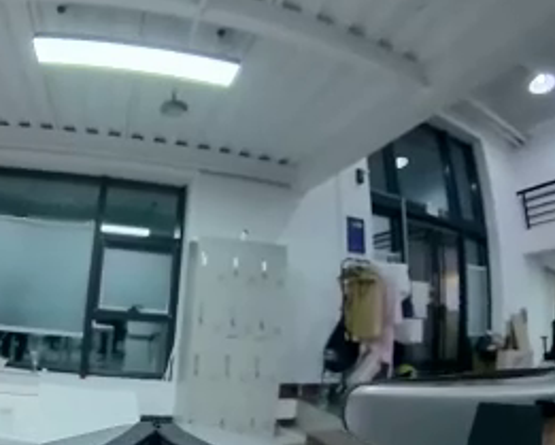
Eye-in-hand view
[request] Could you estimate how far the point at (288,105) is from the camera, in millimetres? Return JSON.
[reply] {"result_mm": 2824}
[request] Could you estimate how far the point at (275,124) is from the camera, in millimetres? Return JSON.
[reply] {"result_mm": 3088}
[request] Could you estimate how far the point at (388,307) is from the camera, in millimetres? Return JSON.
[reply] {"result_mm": 3466}
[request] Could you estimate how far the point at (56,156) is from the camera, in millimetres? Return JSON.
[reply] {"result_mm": 2677}
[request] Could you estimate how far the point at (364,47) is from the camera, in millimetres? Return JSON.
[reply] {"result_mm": 2092}
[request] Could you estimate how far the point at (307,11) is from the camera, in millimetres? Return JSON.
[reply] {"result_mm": 1908}
